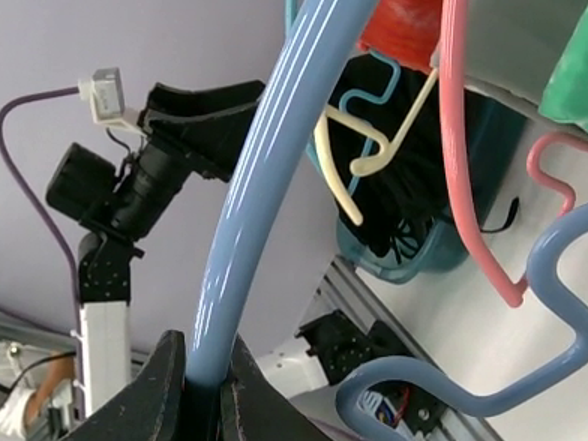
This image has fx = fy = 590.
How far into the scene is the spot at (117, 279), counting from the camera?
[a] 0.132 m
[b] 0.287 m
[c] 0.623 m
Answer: [c]
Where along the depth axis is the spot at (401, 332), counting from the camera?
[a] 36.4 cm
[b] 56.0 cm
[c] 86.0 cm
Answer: [c]
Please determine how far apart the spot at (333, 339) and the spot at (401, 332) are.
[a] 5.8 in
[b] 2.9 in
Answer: [a]
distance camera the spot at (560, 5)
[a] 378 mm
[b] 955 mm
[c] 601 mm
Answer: [a]
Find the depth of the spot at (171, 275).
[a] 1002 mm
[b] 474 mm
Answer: [a]
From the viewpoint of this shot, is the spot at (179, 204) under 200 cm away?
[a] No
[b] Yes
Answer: [b]
